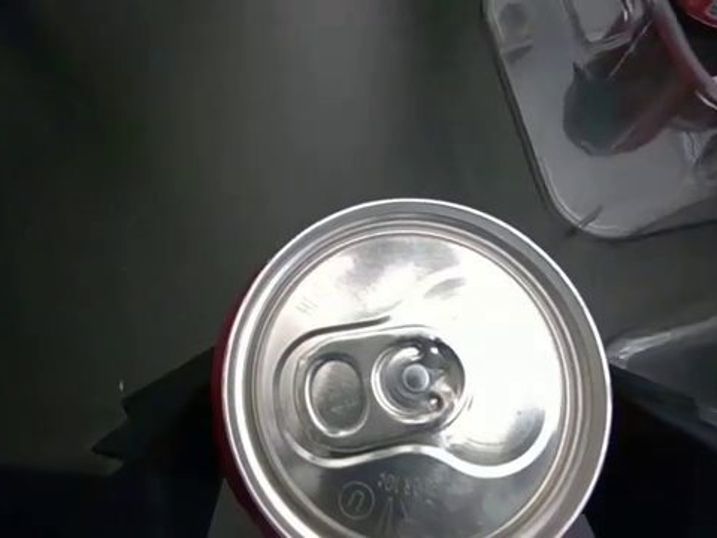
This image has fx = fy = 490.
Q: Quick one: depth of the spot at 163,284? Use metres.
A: 0.209 metres.
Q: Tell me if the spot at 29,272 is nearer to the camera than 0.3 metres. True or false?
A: True.
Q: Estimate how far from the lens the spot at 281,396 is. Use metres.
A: The depth is 0.069 metres.
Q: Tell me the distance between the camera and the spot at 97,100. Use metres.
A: Roughly 0.234 metres.
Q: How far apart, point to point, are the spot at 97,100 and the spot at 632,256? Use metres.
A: I'd say 0.259 metres.
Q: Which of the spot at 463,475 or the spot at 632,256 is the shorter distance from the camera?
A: I'd say the spot at 463,475.
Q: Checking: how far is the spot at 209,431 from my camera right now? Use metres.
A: It's about 0.081 metres away.
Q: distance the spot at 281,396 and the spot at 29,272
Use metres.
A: The distance is about 0.198 metres.
